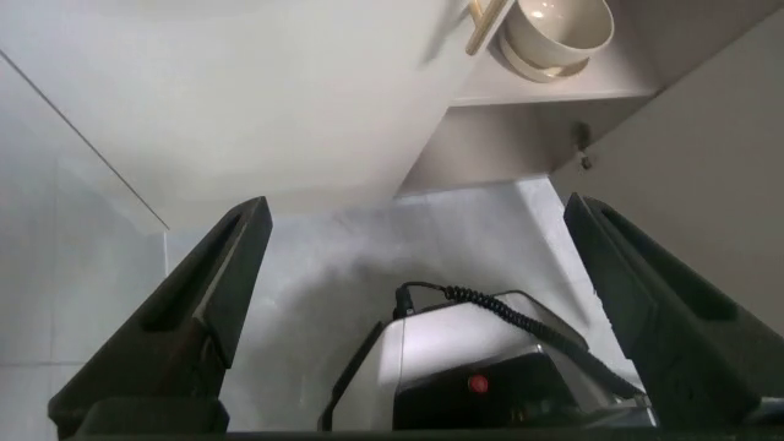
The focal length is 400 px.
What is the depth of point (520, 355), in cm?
61.7
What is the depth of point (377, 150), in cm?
53.7
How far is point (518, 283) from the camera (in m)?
0.913
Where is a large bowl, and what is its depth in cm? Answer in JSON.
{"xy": [561, 30], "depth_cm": 57.1}
